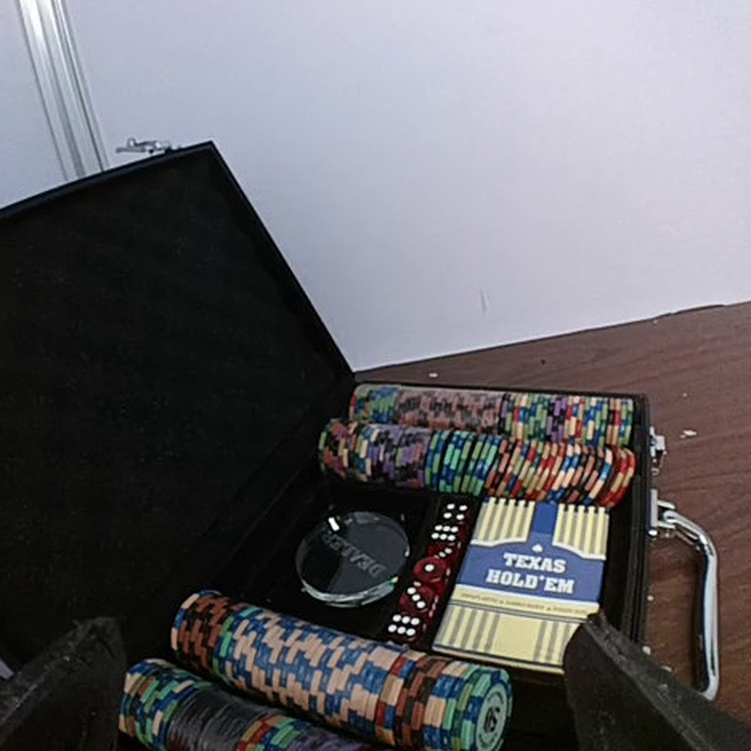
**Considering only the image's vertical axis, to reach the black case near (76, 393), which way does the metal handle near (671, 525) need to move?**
up

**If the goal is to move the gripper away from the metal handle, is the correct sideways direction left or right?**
left

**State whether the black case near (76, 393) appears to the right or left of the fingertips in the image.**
left

